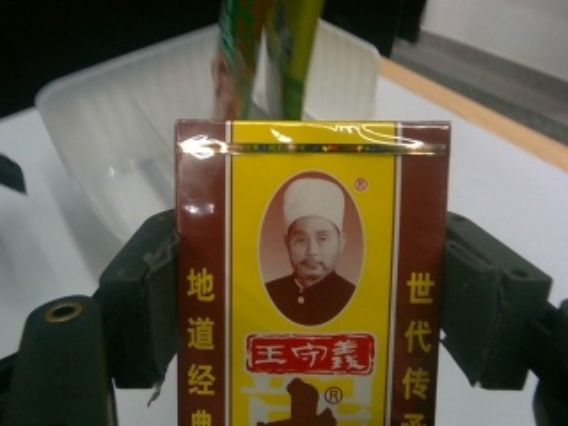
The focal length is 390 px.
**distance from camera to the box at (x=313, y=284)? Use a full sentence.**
Relative to the camera, the box at (x=313, y=284) sits at a depth of 8.6 centimeters.

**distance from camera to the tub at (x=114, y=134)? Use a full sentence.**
Relative to the camera, the tub at (x=114, y=134) sits at a depth of 32.8 centimeters.

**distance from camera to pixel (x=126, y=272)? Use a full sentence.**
Relative to the camera, pixel (x=126, y=272) sits at a depth of 6.9 centimeters.

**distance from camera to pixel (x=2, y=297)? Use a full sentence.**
Relative to the camera, pixel (x=2, y=297) sits at a depth of 26.9 centimeters.

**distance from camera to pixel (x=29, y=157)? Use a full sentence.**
Relative to the camera, pixel (x=29, y=157) sits at a depth of 37.2 centimeters.

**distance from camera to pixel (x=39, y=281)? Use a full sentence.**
Relative to the camera, pixel (x=39, y=281) sits at a depth of 27.7 centimeters.

